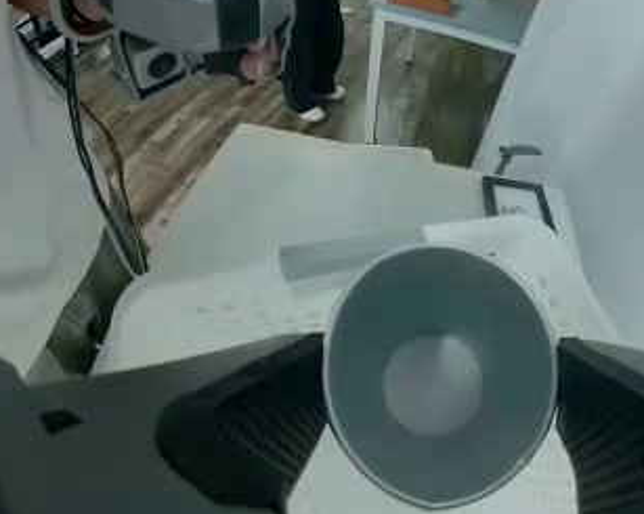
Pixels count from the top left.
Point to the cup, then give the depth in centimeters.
(439, 376), 10.4 cm
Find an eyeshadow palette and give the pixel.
I'd need a view that shows the eyeshadow palette, and this one doesn't.
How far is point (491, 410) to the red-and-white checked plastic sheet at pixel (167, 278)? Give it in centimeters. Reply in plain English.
The camera can't see the red-and-white checked plastic sheet from here.
